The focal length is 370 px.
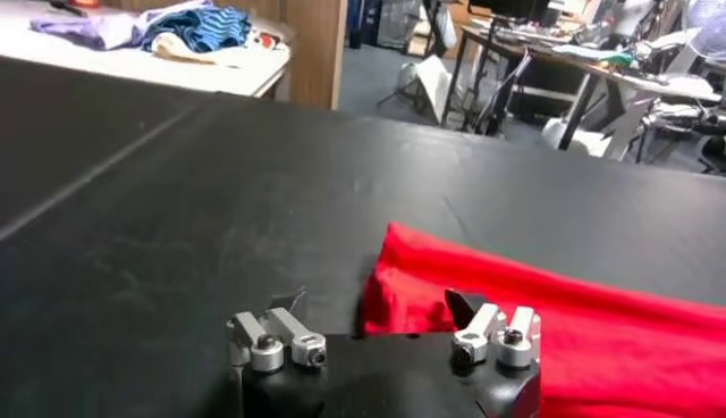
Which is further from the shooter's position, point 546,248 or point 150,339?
point 546,248

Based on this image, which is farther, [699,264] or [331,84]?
[331,84]

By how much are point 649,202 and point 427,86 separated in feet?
8.974

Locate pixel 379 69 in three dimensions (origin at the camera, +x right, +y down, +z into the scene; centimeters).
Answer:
(19.1, -170.3, 452.3)

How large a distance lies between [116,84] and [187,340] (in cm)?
48.0

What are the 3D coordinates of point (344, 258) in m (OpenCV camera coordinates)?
(-0.015, 0.037, 0.288)

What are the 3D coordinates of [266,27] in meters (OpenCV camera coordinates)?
(-0.255, -0.475, 0.968)

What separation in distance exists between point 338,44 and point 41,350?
876 millimetres

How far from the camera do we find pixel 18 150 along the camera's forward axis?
343 millimetres

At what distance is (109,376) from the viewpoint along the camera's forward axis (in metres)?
0.182

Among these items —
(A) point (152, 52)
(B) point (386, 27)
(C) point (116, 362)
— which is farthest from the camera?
(B) point (386, 27)

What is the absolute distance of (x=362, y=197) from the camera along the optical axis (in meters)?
0.372

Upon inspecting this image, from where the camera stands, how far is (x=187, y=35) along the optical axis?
709mm

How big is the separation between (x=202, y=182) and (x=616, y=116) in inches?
120.04

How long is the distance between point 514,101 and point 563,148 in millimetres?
1591

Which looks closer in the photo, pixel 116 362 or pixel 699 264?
pixel 116 362

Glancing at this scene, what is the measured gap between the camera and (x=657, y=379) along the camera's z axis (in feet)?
0.698

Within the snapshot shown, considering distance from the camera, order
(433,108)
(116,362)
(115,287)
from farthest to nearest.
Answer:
1. (433,108)
2. (115,287)
3. (116,362)

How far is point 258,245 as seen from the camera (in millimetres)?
284

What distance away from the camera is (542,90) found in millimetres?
3629

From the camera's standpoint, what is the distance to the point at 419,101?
3424 millimetres

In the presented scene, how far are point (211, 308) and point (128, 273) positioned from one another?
0.063m

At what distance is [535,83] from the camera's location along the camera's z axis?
11.980ft
